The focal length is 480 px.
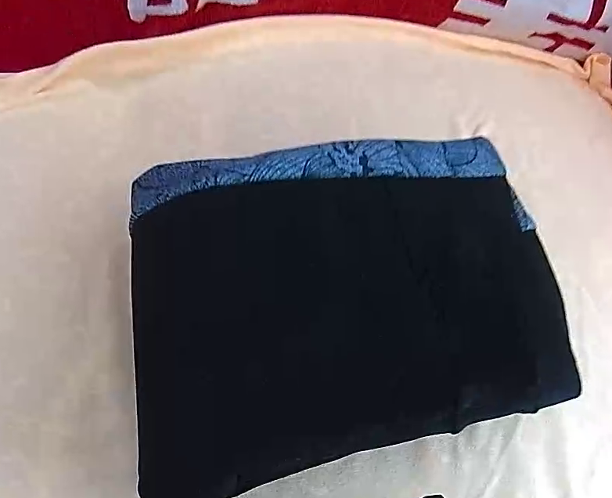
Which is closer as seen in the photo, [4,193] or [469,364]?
[469,364]

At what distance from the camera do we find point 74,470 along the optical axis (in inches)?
10.58

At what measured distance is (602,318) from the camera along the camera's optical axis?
38.2cm

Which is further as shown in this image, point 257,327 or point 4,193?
point 4,193

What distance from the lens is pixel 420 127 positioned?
1.418ft

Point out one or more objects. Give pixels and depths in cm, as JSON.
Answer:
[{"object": "black pants", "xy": [343, 324], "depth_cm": 26.0}]

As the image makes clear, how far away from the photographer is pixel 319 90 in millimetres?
435

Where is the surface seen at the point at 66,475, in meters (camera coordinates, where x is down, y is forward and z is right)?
(0.147, 0.266, -0.156)

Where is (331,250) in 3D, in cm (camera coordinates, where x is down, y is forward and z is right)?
(0.1, 27.8, 1.5)

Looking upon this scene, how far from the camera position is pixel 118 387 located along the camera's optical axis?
0.302 metres

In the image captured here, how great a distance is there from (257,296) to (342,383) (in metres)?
0.066

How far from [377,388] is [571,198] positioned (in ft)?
1.067

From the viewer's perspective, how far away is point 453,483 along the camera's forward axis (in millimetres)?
305

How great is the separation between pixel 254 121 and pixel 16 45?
244 mm

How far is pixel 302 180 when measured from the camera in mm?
298

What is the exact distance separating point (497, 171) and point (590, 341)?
174 mm

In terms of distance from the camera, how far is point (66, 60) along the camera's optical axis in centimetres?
39.4
